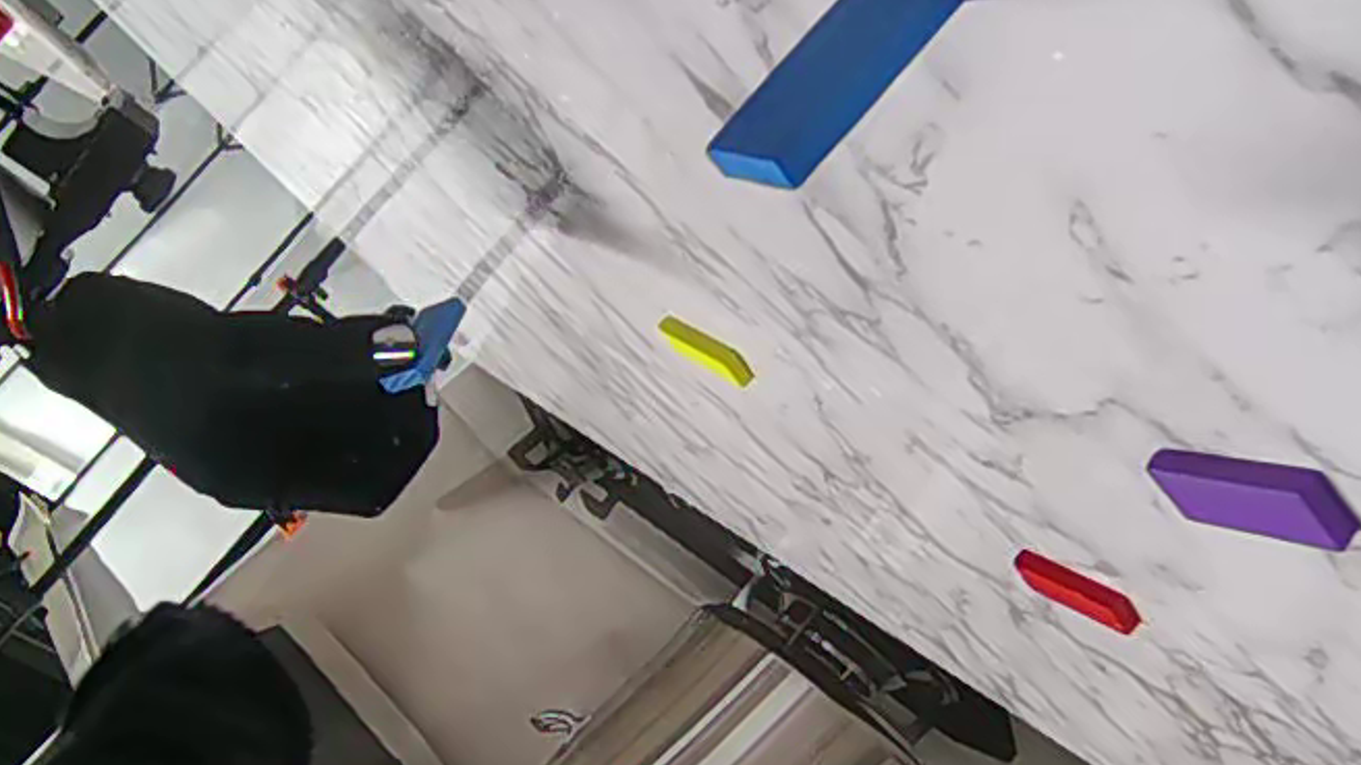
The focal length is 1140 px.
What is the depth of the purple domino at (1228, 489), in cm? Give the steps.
Real span ~ 4.4 cm
Opposite edges: (1150, 473), (1355, 517)
Span in the image = sqrt((1355 - 1150)**2 + (517 - 473)**2) = 210 px
Distance = focal length * real span / span in the image = 1140 * 4.4 / 210 = 23.9 cm
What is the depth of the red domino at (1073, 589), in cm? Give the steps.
Real span ~ 4.7 cm
Opposite edges: (1014, 561), (1140, 622)
Span in the image = sqrt((1140 - 1014)**2 + (622 - 561)**2) = 140 px
Distance = focal length * real span / span in the image = 1140 * 4.7 / 140 = 38.3 cm
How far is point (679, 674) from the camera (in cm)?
93.4
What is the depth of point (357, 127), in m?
0.589
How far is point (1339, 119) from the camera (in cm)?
15.2
